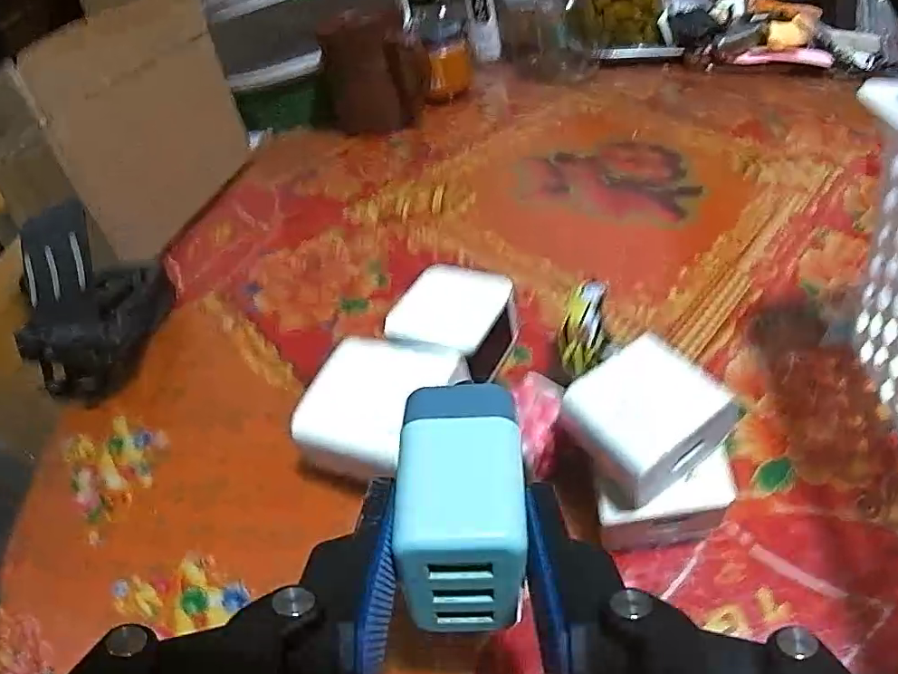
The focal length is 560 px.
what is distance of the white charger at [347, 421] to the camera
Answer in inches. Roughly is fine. 8 inches from the camera.
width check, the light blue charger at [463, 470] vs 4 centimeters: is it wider no
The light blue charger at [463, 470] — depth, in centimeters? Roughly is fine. It's roughly 10 centimeters from the lens.
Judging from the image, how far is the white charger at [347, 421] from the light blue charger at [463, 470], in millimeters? It's about 109 millimeters.
